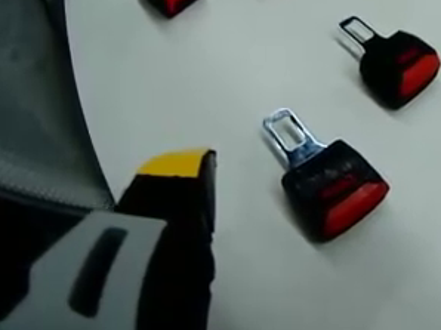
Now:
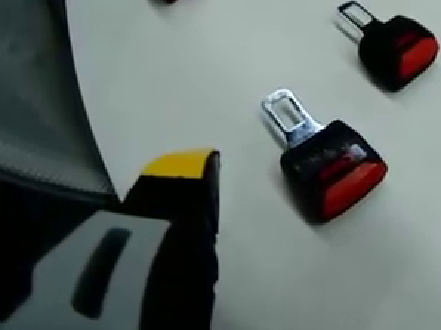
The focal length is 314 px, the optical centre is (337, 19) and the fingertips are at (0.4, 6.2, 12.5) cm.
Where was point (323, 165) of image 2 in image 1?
[324, 185]
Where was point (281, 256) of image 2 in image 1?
[284, 271]
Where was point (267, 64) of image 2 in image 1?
[267, 78]
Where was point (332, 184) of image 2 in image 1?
[334, 204]
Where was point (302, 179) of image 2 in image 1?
[304, 198]
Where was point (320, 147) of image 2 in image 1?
[321, 167]
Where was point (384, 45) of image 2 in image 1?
[385, 61]
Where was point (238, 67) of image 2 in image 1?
[239, 83]
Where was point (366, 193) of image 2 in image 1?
[368, 211]
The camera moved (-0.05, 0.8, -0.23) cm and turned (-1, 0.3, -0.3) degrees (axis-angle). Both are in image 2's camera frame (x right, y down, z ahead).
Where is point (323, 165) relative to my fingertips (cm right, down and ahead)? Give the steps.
Match in image 1: (324, 185)
Lens distortion: too large to triangulate
Estimated depth: about 15.6 cm
Right of the camera: about -0.7 cm
Down from the camera: about 7.9 cm
Offset = (right, down, depth) - fingertips = (-0.7, 7.9, 15.6) - (0.4, 6.2, 12.5) = (-1.1, 1.7, 3.1) cm
Would the fingertips close on that exact spot? no
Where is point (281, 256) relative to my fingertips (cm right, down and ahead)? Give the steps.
Match in image 1: (284, 271)
Lens distortion: too large to triangulate
Estimated depth: about 13.6 cm
Right of the camera: about -3.1 cm
Down from the camera: about 13.3 cm
Offset = (right, down, depth) - fingertips = (-3.1, 13.3, 13.6) - (0.4, 6.2, 12.5) = (-3.5, 7.1, 1.1) cm
Would the fingertips close on that exact spot? no
